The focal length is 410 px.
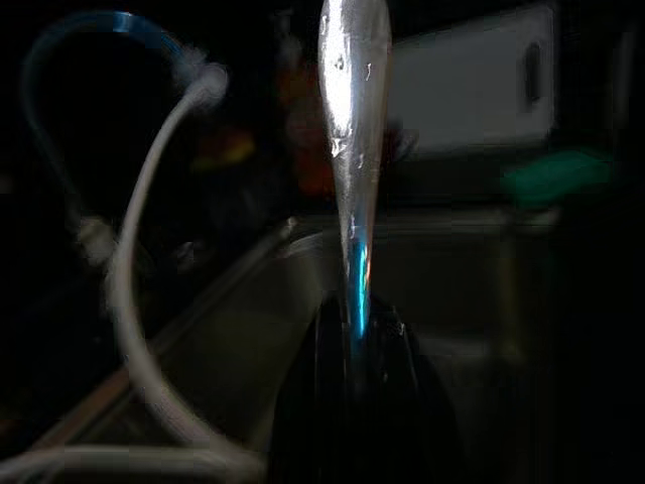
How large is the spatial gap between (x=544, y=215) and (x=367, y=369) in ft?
1.44

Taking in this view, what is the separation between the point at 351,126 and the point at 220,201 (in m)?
0.52

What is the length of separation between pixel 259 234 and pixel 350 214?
0.53 metres

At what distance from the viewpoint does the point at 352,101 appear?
9.1 centimetres

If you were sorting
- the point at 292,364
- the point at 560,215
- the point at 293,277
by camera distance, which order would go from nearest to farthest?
the point at 292,364 → the point at 560,215 → the point at 293,277

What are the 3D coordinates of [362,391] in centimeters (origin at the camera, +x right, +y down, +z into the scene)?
(0.7, 2.7, 7.3)

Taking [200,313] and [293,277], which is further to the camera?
[293,277]

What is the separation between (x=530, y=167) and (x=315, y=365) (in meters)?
0.48

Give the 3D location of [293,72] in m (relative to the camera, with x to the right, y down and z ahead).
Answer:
(-0.042, -0.239, 0.589)

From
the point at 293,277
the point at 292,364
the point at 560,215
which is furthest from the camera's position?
the point at 293,277

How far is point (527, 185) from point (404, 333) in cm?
44.6

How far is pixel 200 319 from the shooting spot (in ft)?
1.51

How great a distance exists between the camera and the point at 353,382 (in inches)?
2.93

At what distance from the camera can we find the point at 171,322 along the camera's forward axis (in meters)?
0.45

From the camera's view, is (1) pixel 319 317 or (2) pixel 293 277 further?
(2) pixel 293 277

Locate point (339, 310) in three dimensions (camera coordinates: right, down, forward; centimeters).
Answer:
(0.3, 1.5, 8.6)

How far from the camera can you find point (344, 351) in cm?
7.8

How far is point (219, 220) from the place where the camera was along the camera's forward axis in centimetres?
60.0

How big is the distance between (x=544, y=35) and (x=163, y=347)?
0.64 meters

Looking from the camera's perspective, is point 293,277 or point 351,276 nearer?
point 351,276

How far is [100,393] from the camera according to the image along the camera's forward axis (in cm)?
37.8

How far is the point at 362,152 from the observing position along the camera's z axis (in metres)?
0.09

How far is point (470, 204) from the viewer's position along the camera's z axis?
20.02 inches
